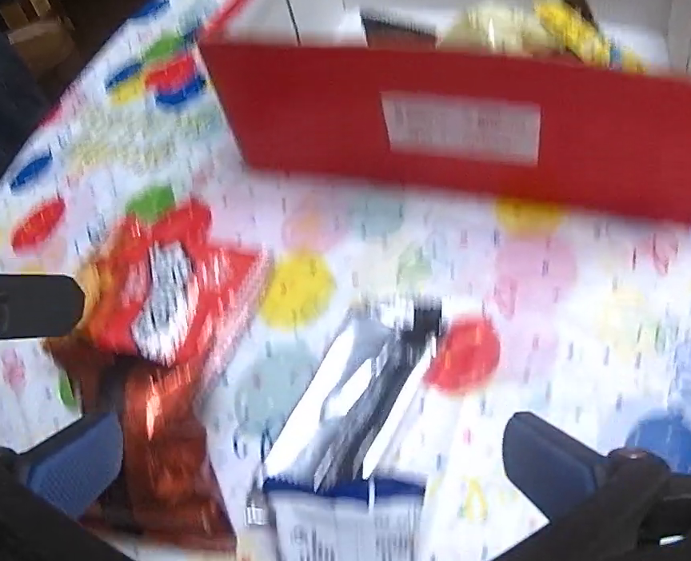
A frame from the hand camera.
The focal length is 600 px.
I'm trying to figure out if the spot at [225, 99] or the spot at [351, 467] is closer to the camera. Which?
spot at [351, 467]

Can you tell me whether the spot at [23, 288] or the spot at [338, 237] is closer to the camera?
spot at [23, 288]

Please report the distance between the lens and the spot at [92, 295]. Measure in centimetres. Just the number.
30

Need depth of the spot at [381, 149] from the camera. Measure in centimetres. Just the number.
33

what depth is the spot at [517, 528] at
Measure in centimetres. Just the number.
23

